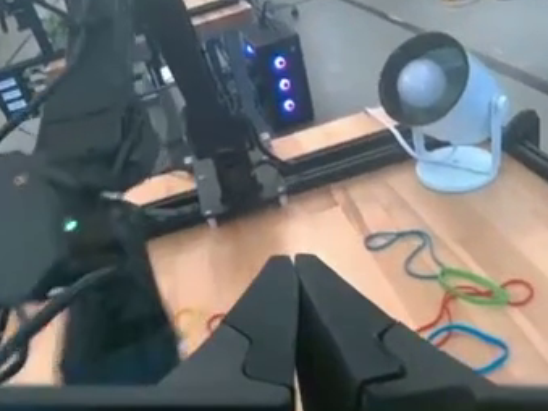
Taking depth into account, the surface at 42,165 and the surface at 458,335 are 40 cm apart.
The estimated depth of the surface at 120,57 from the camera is 36 cm.
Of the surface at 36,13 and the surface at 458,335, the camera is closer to the surface at 458,335.
